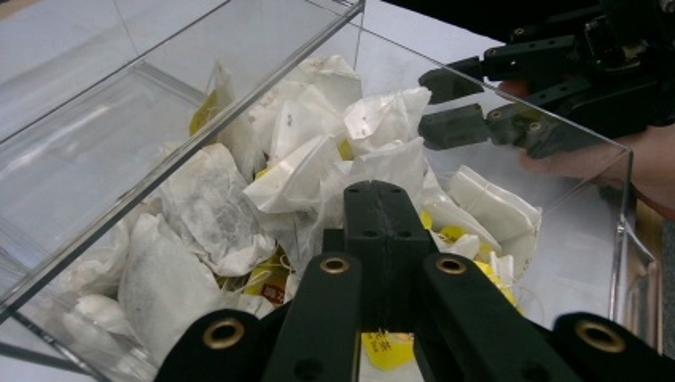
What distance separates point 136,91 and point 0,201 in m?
0.109

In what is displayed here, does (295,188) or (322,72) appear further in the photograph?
(322,72)

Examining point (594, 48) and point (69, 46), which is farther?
point (69, 46)

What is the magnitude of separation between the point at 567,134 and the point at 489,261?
0.225ft

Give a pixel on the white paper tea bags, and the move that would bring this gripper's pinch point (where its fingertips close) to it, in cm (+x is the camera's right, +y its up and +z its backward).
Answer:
(209, 209), offset (-5.8, 0.1, -1.8)

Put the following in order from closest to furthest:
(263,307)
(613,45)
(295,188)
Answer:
1. (263,307)
2. (295,188)
3. (613,45)

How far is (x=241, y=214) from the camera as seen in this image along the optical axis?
0.438ft

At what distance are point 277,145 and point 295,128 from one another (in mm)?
11

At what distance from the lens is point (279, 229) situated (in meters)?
0.135

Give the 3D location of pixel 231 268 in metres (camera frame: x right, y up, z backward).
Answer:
(-0.038, -0.028, -0.124)

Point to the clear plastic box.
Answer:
(510, 120)

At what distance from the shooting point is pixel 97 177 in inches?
8.39

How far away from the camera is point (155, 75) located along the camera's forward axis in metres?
0.268

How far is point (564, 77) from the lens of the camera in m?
0.204

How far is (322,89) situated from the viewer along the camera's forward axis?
16.1cm

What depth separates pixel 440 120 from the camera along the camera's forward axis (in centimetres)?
19.5

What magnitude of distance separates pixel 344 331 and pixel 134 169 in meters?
0.214

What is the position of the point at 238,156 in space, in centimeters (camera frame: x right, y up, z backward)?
(-4.2, 1.5, -14.6)

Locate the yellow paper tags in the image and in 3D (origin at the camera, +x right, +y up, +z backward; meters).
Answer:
[387,349], at (0.017, -0.055, -0.120)

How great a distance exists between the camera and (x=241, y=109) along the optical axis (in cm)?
10.4
